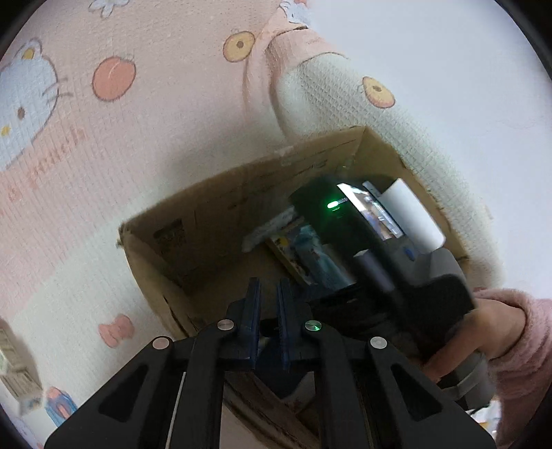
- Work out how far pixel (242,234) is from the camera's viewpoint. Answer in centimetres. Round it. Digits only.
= 21
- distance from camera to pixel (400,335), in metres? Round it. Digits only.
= 0.09
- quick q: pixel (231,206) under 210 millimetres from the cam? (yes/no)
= yes
